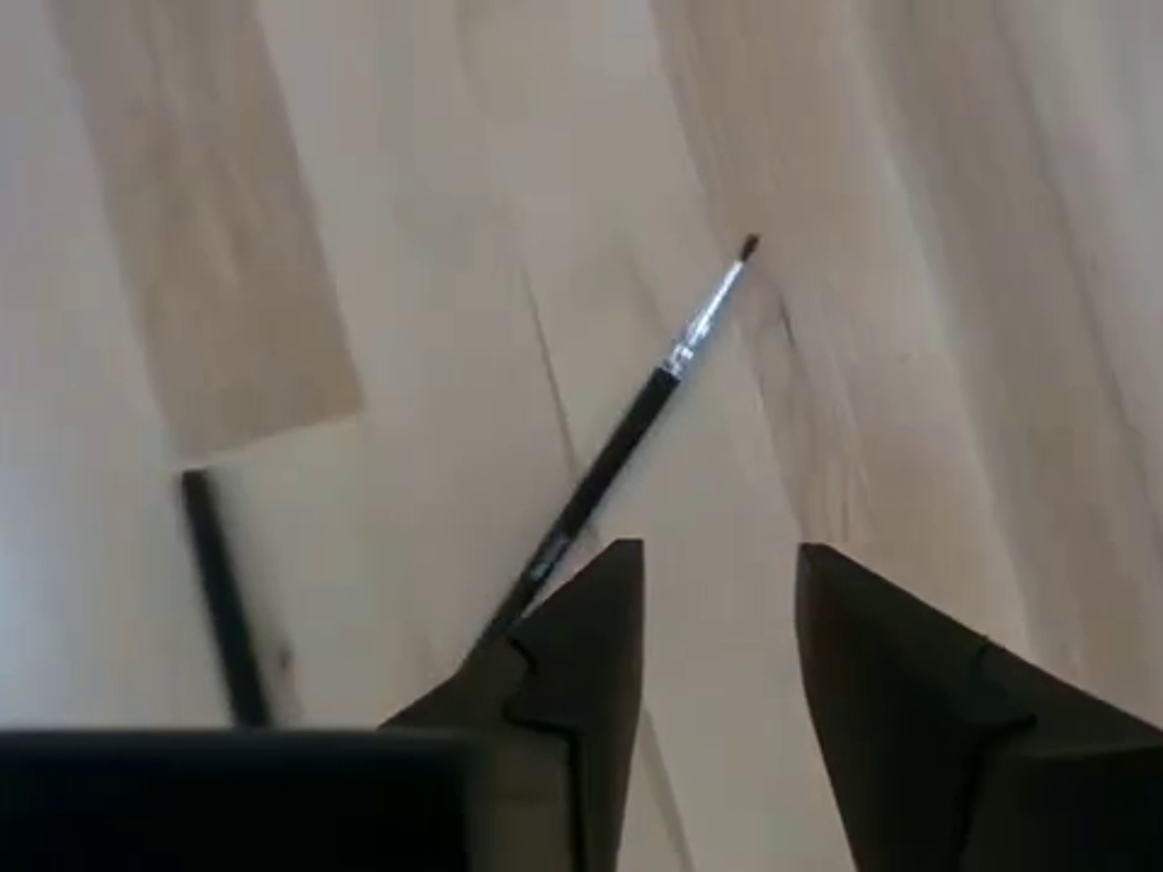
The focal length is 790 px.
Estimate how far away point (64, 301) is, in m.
0.186
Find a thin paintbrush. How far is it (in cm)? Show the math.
Position in the image: (672, 374)
Opposite edges: (485, 645), (757, 244)
Span in pixels = sqrt((757 - 485)^2 + (645 - 244)^2) = 485 px
Real span: about 11.2 cm
Depth = focal length * real span / span in pixels = 790 * 11.2 / 485 = 18.2 cm
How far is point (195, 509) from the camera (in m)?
0.184
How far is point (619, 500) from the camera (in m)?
0.182
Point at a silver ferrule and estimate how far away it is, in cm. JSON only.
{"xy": [699, 330], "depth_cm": 18.2}
